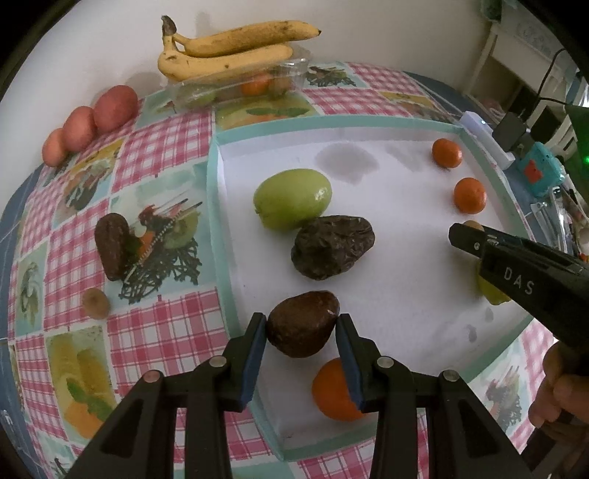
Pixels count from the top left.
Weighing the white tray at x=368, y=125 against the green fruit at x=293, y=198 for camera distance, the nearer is the green fruit.
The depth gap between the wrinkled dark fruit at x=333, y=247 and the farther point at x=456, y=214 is 5 centimetres.
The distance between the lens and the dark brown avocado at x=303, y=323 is 11 centimetres.
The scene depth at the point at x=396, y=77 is 29 centimetres.
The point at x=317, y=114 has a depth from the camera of 21 centimetres.
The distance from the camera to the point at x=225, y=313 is 11 centimetres.
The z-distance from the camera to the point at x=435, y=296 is 15 centimetres.
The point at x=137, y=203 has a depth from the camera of 16 centimetres.
